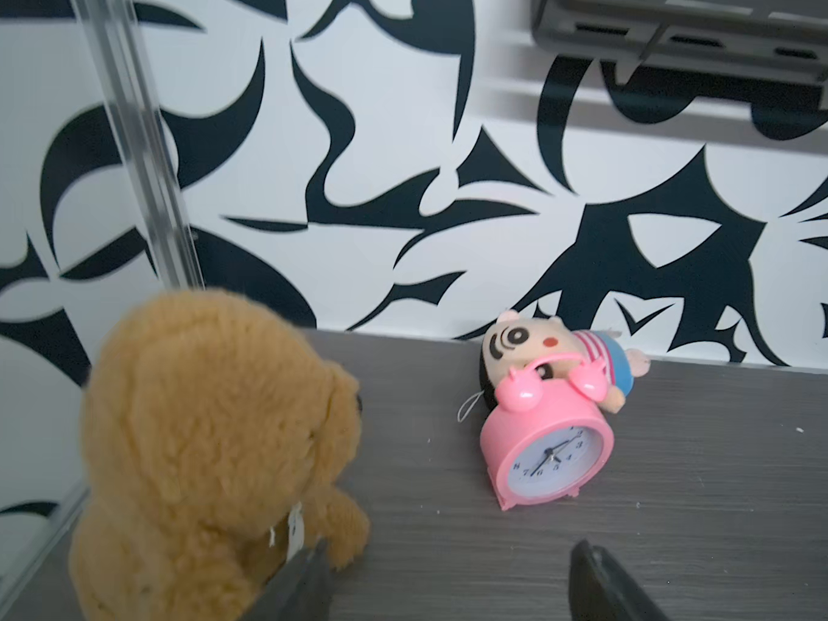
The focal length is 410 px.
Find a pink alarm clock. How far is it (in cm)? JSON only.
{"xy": [547, 436], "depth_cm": 31.9}
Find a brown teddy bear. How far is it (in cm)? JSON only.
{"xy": [218, 413], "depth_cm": 15.1}
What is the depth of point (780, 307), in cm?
54.3
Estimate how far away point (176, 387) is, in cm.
14.6
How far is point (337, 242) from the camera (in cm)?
48.7
